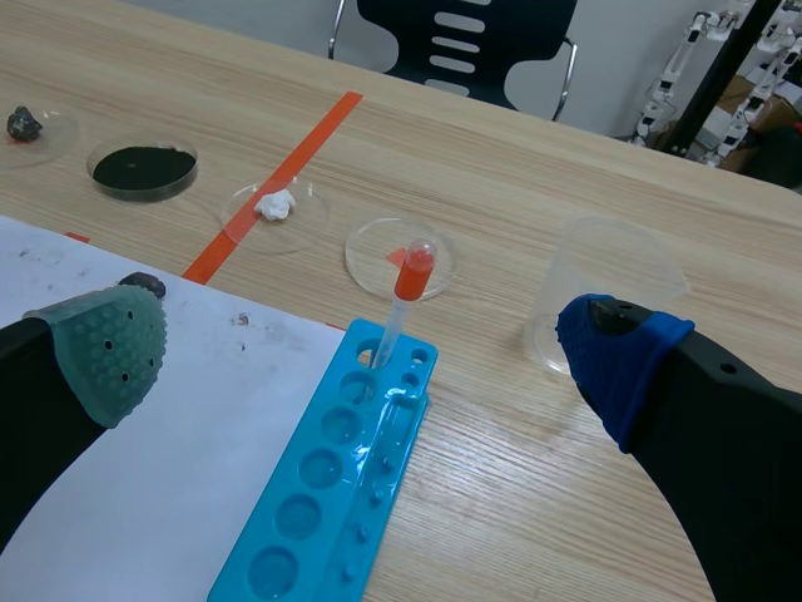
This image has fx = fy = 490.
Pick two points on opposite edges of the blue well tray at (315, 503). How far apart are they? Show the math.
Physical span ≈ 6.6 cm
Opposite edges: (282, 453), (391, 511)
Span in the image = √((391 − 282)² + (511 − 453)²) = 123 px
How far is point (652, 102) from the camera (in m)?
1.683
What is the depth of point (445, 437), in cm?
30.8
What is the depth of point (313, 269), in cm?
38.2
